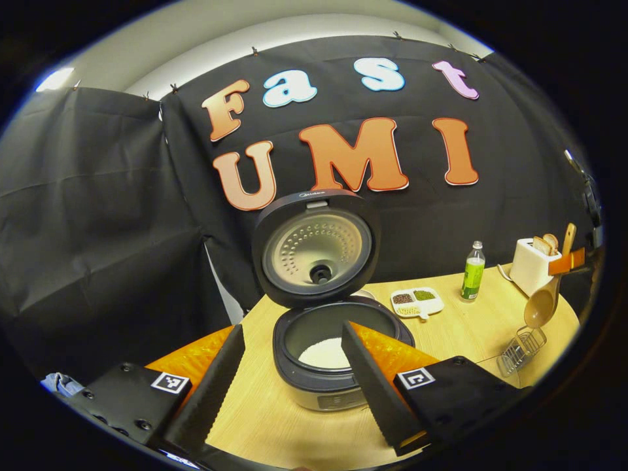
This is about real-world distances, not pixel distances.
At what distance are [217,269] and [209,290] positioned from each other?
150mm

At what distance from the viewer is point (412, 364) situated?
0.08 m

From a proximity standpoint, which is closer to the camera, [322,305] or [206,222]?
[322,305]

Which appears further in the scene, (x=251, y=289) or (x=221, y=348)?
(x=251, y=289)

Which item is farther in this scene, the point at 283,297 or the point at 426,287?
the point at 426,287

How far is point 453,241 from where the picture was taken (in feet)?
2.21

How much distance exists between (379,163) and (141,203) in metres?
0.94

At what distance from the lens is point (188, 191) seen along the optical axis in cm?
91.3

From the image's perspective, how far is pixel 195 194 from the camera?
92.4 centimetres

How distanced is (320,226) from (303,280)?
0.13 metres

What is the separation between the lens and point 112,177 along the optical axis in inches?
19.26

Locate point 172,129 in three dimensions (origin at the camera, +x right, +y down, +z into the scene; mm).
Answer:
(-746, -674, 811)

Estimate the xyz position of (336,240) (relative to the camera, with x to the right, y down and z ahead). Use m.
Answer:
(0.040, 0.010, 0.366)

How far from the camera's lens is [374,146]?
65.1cm

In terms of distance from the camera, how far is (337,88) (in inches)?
24.25

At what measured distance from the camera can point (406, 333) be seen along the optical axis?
0.939 ft

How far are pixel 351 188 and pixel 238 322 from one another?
1.15 meters
